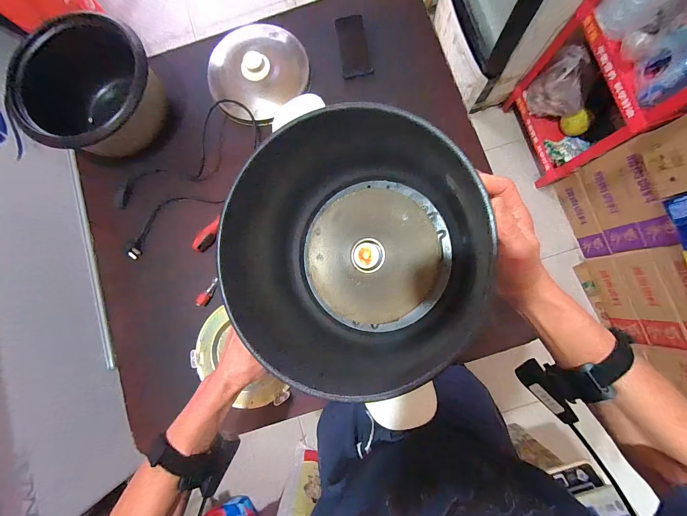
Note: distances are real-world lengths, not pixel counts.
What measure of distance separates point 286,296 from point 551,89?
1.35 meters

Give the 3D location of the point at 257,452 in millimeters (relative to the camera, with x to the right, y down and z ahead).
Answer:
(-408, 925, 1384)

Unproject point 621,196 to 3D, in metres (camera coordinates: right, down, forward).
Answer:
(1.007, -0.221, 1.057)

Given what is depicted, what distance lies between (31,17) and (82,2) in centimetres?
18.8

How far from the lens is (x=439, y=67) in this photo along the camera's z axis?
686 mm

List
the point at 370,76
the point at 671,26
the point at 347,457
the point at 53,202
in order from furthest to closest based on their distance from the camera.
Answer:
the point at 53,202, the point at 671,26, the point at 370,76, the point at 347,457

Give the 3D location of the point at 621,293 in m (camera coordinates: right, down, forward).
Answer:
(1.103, 0.141, 1.156)

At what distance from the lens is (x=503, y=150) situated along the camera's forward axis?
145.0cm

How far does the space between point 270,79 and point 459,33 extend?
100.6 cm

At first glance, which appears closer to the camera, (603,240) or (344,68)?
(344,68)

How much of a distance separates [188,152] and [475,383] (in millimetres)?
781

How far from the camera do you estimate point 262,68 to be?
27.45 inches

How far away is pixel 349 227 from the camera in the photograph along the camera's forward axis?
42.4 centimetres

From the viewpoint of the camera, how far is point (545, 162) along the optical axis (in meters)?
1.24

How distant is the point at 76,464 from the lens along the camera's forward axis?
0.84 metres

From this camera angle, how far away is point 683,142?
81.0cm

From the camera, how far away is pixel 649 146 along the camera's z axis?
895 mm

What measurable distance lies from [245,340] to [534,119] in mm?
1466

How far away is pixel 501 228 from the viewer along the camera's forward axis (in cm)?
28.0

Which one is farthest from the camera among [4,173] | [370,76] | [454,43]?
[454,43]

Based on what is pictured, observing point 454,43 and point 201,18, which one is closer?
point 454,43

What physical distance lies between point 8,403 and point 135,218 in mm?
594
